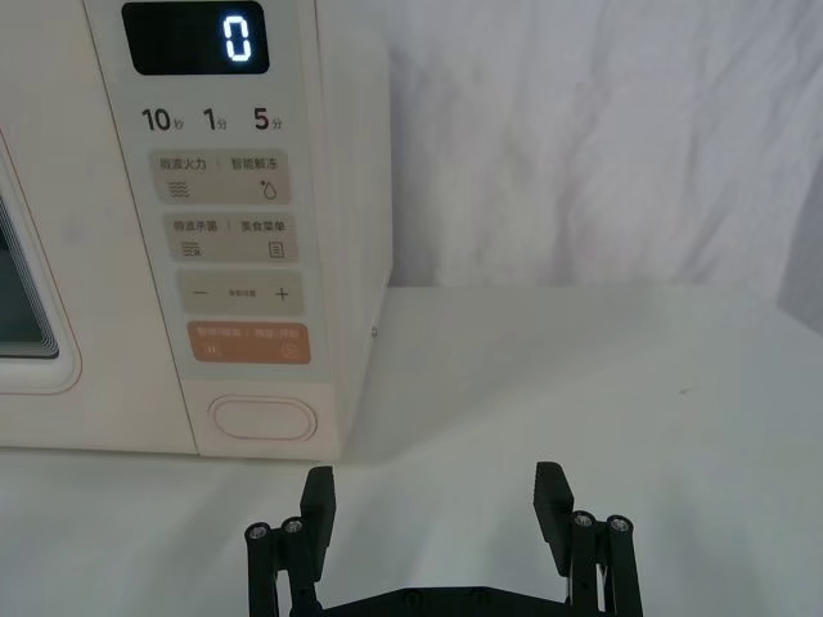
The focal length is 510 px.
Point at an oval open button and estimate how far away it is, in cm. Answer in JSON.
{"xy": [262, 419], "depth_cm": 26.5}
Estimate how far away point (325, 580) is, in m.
0.23
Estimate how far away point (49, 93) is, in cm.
19.7
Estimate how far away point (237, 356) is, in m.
0.25
